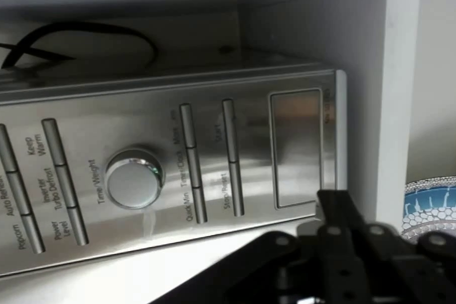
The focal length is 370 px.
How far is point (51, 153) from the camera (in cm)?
17.1
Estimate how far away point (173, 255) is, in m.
0.201
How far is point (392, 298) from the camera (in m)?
0.096
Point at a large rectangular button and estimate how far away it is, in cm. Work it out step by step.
Position in the image: (297, 153)
Opposite edges: (294, 90), (301, 203)
Size in pixels = √((301 − 294)² + (203 − 90)²) = 113 px
Real size ≈ 6.5 cm
Distance from the camera = focal length × real size ÷ size in pixels = 370 × 6.5 ÷ 113 = 21.3 cm
